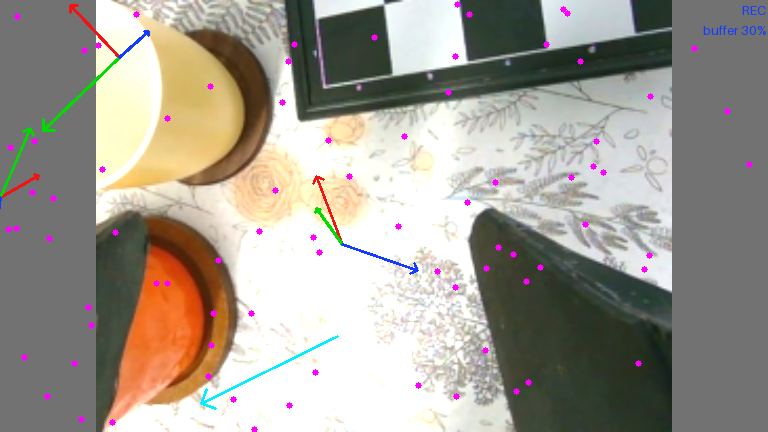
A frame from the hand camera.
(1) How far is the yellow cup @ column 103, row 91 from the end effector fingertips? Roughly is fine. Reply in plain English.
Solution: The gap between the jaw tips and the yellow cup @ column 103, row 91 is about 163 millimeters.
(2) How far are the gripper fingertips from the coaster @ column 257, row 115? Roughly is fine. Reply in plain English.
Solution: Measured from the fingertips, the coaster @ column 257, row 115 is 176 millimeters away.
